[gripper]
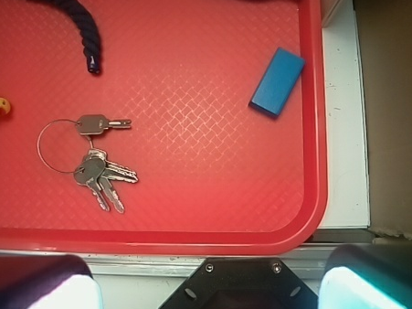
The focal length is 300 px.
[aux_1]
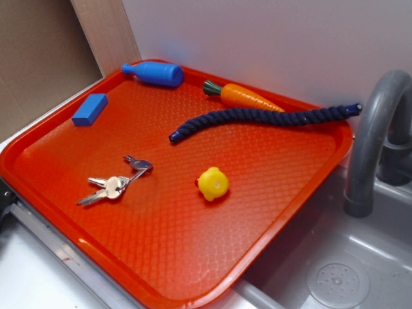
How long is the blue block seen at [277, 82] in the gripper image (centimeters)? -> 6.5 cm
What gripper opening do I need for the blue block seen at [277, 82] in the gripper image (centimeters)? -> 2.8 cm
